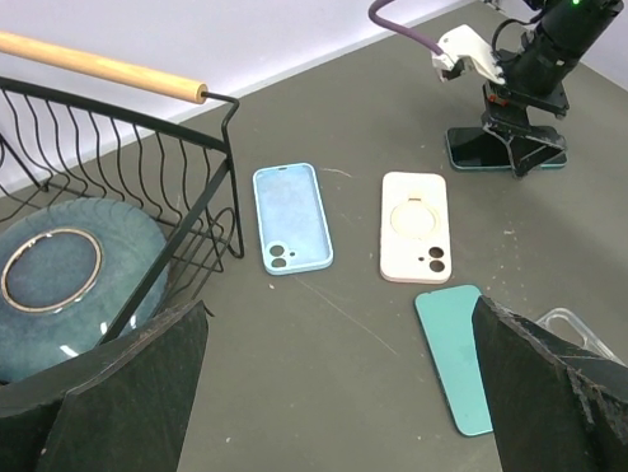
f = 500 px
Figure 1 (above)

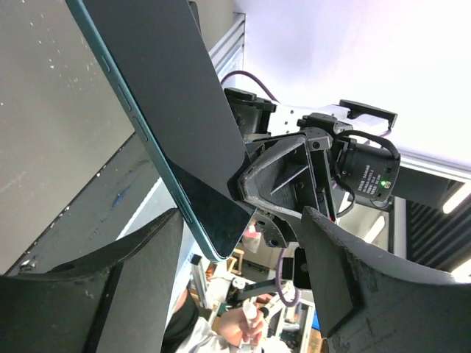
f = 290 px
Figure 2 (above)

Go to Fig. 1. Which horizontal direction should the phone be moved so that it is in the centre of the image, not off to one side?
left
